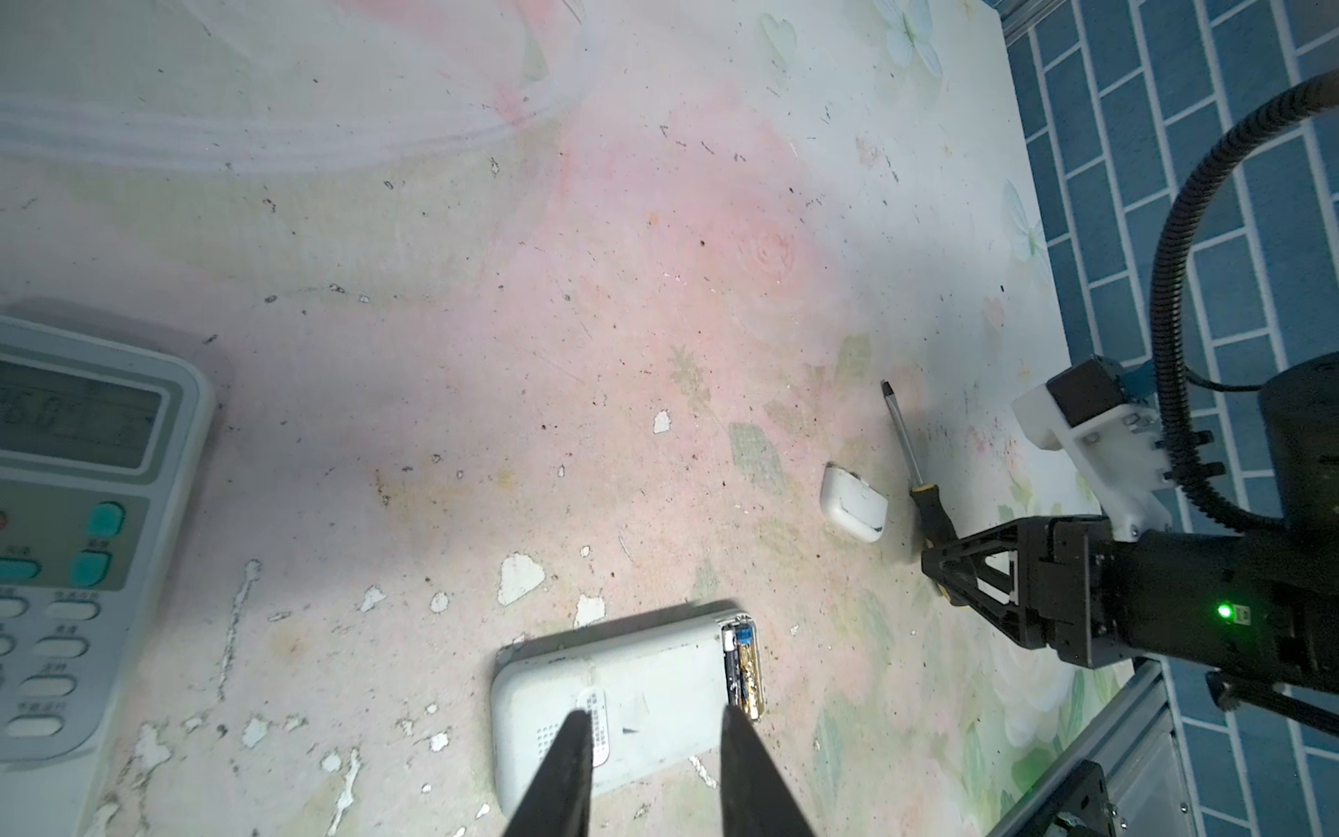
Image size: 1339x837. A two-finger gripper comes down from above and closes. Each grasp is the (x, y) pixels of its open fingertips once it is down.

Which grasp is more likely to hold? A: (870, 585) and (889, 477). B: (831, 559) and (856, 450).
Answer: B

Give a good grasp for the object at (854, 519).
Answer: [[839, 546], [857, 467]]

